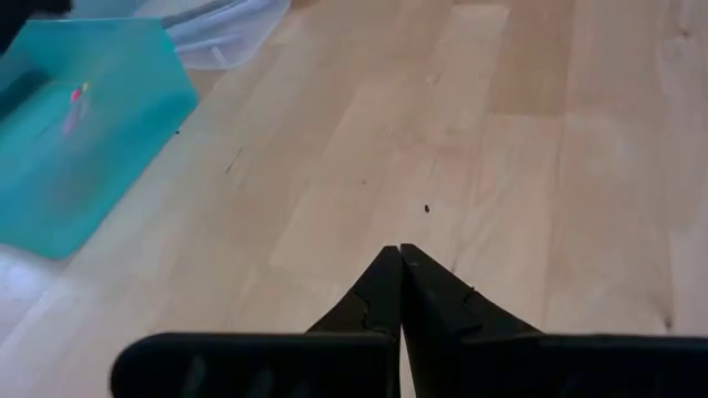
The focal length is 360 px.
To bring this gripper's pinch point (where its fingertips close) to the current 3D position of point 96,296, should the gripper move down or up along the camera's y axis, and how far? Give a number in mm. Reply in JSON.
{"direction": "down", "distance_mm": 32}

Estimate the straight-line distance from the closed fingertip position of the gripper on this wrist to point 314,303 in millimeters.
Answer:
72

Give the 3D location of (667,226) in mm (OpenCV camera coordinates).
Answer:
(135, 10, 155)

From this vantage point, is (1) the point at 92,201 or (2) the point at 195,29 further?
(2) the point at 195,29

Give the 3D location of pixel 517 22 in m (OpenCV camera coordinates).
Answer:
(0.123, -0.139, 0.274)

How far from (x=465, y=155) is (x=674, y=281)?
0.106 m

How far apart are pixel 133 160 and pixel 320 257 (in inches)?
6.87

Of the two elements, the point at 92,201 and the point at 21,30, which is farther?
the point at 21,30

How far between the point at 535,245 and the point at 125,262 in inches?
8.60

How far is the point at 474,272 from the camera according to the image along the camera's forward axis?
0.520 feet

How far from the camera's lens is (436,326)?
2.47 inches

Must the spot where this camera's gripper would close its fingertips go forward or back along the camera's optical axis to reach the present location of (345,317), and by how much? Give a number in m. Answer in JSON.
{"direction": "back", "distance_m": 0.046}

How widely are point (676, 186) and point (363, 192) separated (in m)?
0.149

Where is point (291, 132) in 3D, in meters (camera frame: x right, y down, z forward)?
(-0.044, -0.047, 0.241)

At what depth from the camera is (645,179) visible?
171mm

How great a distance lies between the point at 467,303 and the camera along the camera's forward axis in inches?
2.73

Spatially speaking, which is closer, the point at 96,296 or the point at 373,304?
the point at 373,304

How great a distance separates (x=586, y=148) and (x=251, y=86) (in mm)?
235

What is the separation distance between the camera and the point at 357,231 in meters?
0.185

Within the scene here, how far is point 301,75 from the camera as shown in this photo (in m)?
0.281

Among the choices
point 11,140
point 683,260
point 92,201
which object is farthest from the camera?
point 11,140

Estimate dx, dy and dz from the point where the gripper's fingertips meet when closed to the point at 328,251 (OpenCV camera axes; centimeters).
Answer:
(-2.5, 0.6, 7.3)

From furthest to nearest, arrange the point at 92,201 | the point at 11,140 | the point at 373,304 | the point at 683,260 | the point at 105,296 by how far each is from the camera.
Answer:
the point at 11,140, the point at 92,201, the point at 105,296, the point at 683,260, the point at 373,304

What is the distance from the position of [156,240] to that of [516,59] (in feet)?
0.857

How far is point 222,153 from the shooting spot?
0.242 meters

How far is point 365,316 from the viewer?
6.4 cm

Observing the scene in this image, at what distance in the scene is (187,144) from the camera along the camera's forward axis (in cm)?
25.8
